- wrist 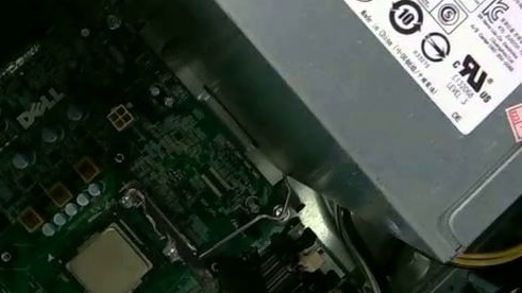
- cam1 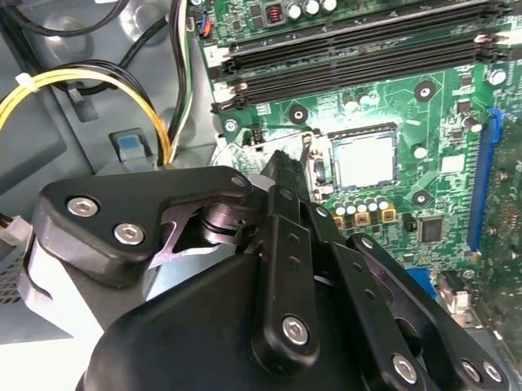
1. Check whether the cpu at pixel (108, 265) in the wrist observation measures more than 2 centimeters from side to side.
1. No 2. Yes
2.
